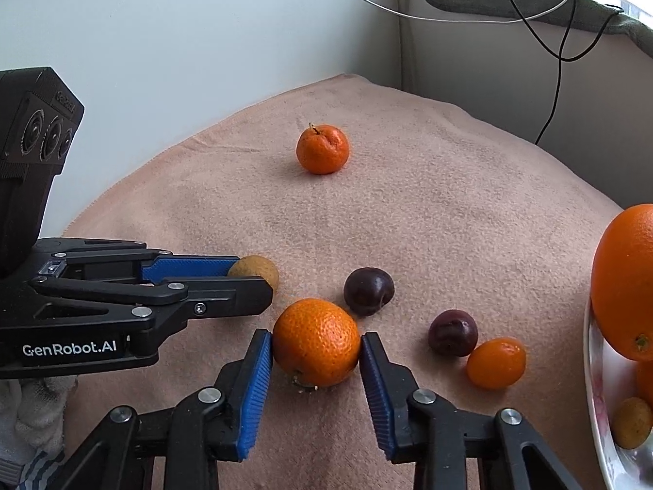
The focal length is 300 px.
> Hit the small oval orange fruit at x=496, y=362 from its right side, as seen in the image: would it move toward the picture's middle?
Yes.
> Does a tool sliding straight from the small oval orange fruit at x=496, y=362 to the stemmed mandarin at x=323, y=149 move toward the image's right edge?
No.
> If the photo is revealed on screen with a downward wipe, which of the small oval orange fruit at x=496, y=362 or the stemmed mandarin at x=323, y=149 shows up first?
The stemmed mandarin.
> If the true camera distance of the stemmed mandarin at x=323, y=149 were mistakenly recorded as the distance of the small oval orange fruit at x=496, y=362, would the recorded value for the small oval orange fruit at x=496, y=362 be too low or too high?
Too high.
